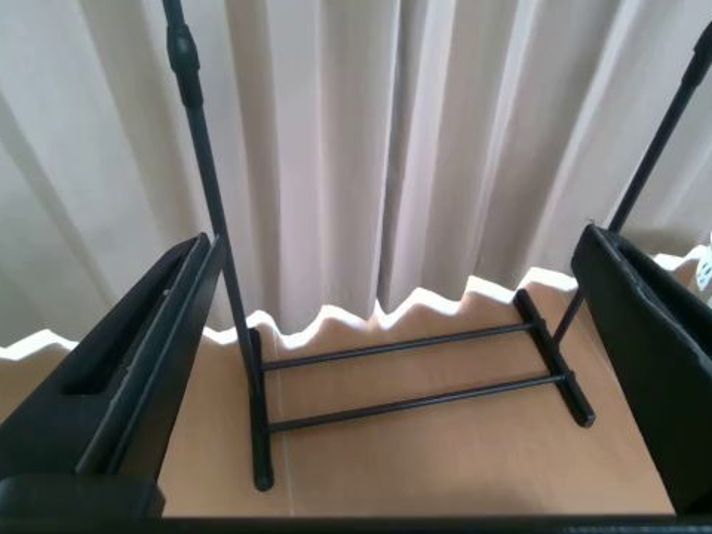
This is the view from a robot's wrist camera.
- farther item, pixel (423,359) vs pixel (22,195): pixel (423,359)
- depth of pixel (519,310) (cm): 136.5
- measured depth of pixel (292,129) (cm): 88.9
- range pixel (519,310) to pixel (552,378) (cm): 22.9
- camera-nearest of pixel (656,214) and pixel (177,497): pixel (177,497)
- pixel (552,378) range from camera (cm): 119.8
